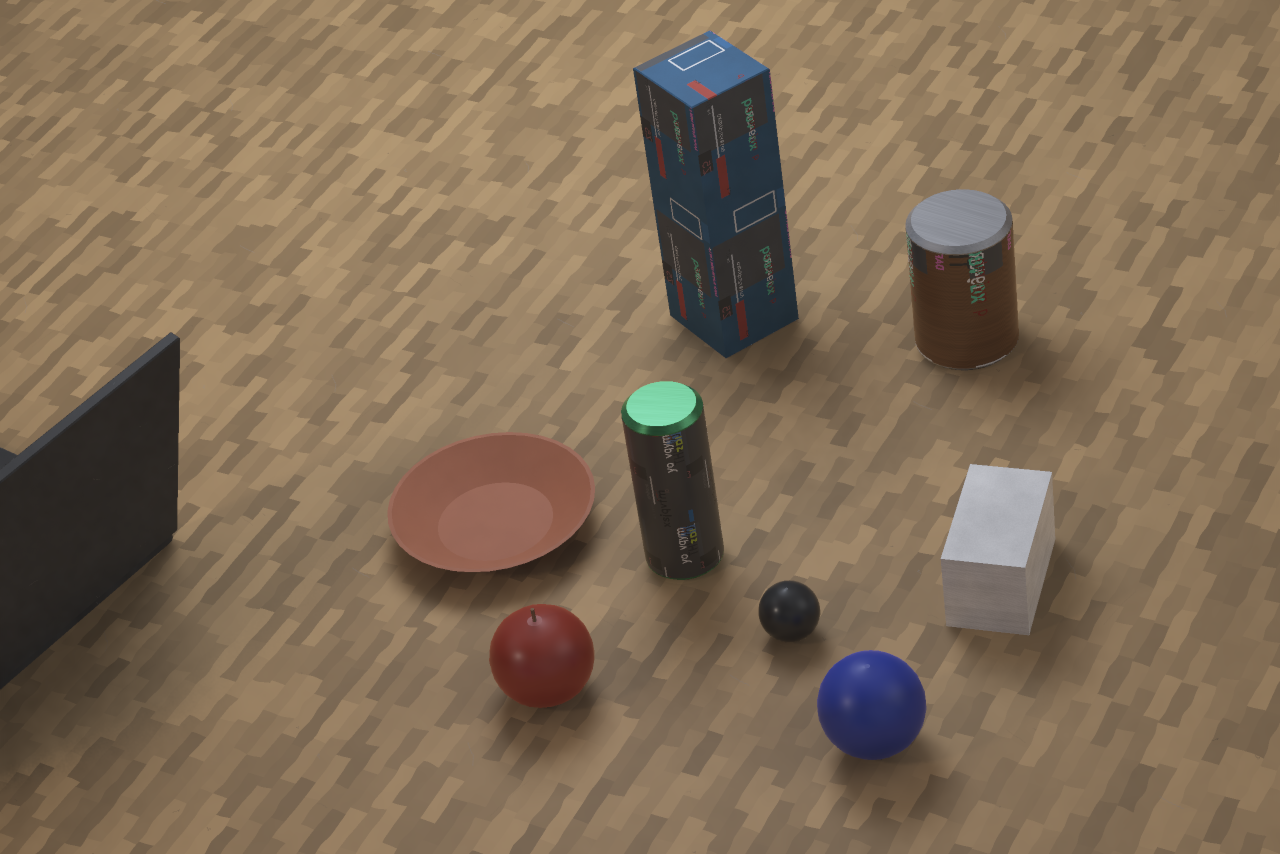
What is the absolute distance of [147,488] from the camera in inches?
77.92

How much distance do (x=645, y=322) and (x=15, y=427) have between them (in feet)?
1.55

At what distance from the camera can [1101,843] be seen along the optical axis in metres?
1.74

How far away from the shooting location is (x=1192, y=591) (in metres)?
1.89

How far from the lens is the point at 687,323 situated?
85.17 inches

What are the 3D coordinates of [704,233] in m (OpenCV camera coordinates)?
(0.045, -0.136, 2.070)

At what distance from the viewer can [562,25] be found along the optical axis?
8.240 ft

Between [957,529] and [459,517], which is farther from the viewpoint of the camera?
[459,517]

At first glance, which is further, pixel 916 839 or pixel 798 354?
pixel 798 354

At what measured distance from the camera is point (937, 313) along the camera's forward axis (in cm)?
206.2

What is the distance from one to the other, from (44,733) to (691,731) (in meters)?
0.43

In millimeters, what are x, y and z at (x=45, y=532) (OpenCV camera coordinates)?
(-381, 68, 1892)

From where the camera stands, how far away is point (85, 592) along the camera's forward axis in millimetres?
1989

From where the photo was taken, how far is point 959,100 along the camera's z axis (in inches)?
92.55

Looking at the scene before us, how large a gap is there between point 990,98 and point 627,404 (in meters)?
0.59

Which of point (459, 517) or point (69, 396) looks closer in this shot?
point (459, 517)

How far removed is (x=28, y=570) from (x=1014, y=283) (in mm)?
704

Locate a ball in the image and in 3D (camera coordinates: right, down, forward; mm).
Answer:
(789,611), at (95, 117, 1877)
